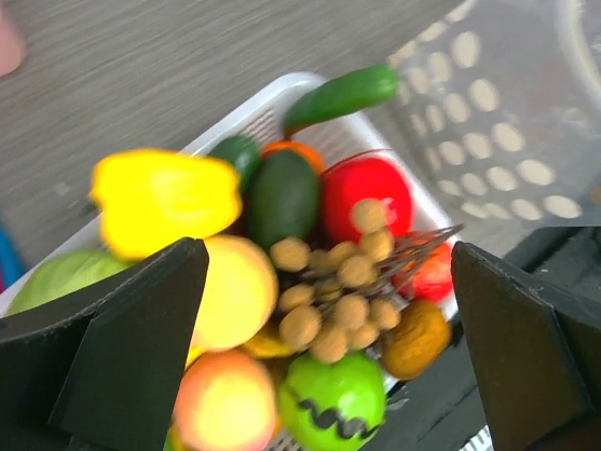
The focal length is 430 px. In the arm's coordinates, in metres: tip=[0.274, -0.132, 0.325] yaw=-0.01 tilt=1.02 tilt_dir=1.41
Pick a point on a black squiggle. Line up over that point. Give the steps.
Black squiggle: at (346, 428)
Going straight down, the gripper lands at: (275, 247)
Error right in the picture ≈ 0.049 m
Error up in the picture ≈ -0.125 m
Picture right, in the arm's axes = (cos(yaw), sin(yaw)) = (cos(-0.01), sin(-0.01)) = (1.000, -0.010)
Picture up, in the arm's axes = (-sin(yaw), cos(yaw)) = (0.010, 1.000)
Move = error right × picture right + error up × picture up = 0.049 × (1.000, -0.010) + (-0.125) × (0.010, 1.000) = (0.048, -0.125) m
Target = tip + move = (0.274, -0.132) + (0.048, -0.125) = (0.322, -0.257) m
Distance to move = √(0.048² + (-0.125)²) = 0.134 m
Lined up before moving (within 0.02 m)? 0.134 ≥ 0.02, so no
